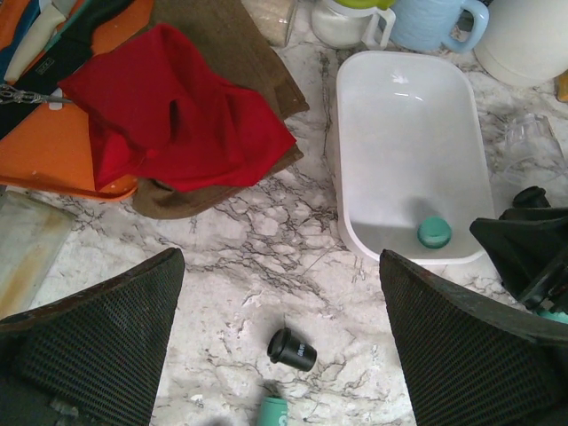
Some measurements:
Compared with the jaws, the red cloth at (170, 122) is further to the left in the image.
camera-frame move from the blue mug at (424, 24) to the red cloth at (170, 122): 27 centimetres to the left, 17 centimetres down and 17 centimetres back
the depth move for the brown cloth at (219, 27) to reach the red cloth at (170, 122), relative to the camera, is closer
To place the orange tray at (46, 153) at the red cloth at (170, 122), the robot would have to move it horizontally to the right in the image.
In image coordinates, the gripper lies on the following side of the brown cloth at (219, 27): right.
The vertical direction in the picture that takes the orange tray at (46, 153) to the blue mug is up.
